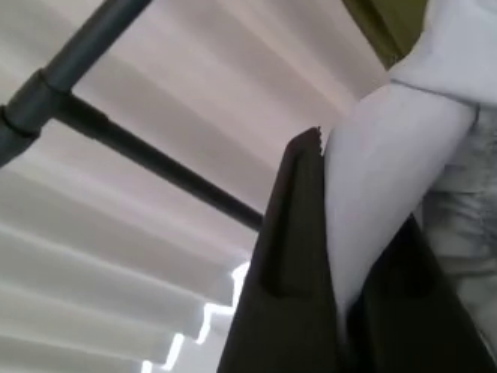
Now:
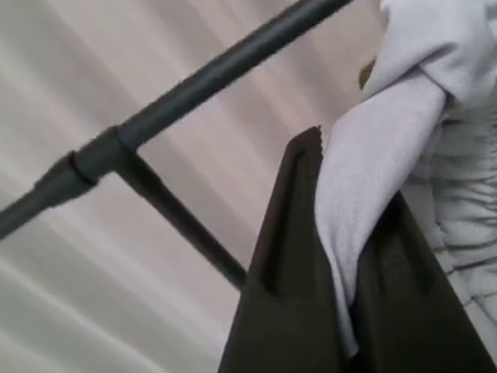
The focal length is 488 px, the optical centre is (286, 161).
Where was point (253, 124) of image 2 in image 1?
[202, 27]
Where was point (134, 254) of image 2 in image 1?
[110, 182]
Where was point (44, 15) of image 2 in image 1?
out of view
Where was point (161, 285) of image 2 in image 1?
[144, 205]
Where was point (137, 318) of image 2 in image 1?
[128, 240]
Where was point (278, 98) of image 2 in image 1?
out of view
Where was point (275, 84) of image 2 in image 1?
out of view
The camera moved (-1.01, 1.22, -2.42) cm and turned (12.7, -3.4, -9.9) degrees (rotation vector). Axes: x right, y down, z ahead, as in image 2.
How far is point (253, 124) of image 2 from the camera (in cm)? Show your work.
Same point in image 1: (202, 27)
Lens distortion: small
Corrected for the turn = (202, 27) rotated by (-12.7, 3.4, 9.9) degrees = (248, 129)
Parallax in x = 248 - 253 = -5 px, too small to triangulate
Estimated depth ≈ 115.9 cm
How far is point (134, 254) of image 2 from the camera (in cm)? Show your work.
Same point in image 1: (110, 182)
Lens distortion: small
Corrected for the turn = (110, 182) rotated by (-12.7, 3.4, 9.9) degrees = (127, 262)
Parallax in y = 262 - 254 = 8 px, too small to triangulate
Estimated depth ≈ 130.6 cm
